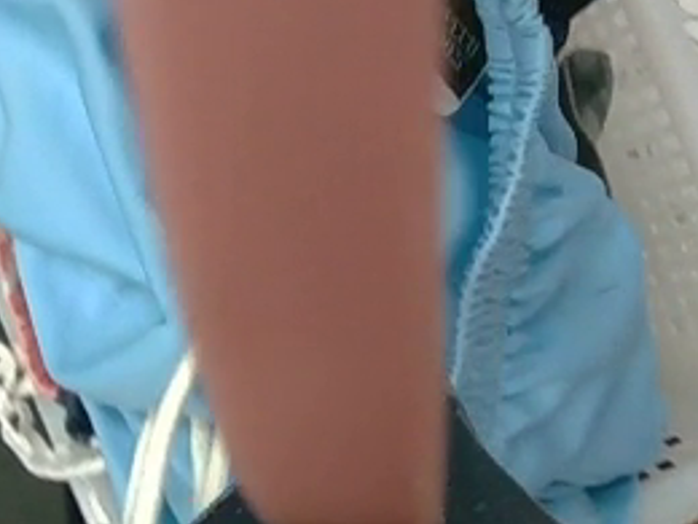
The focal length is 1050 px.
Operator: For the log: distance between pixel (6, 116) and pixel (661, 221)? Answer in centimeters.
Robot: 25.1 centimeters.
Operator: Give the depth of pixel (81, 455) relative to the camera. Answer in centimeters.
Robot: 34.5 centimeters.
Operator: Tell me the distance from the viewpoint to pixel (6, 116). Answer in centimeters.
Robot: 31.4 centimeters.
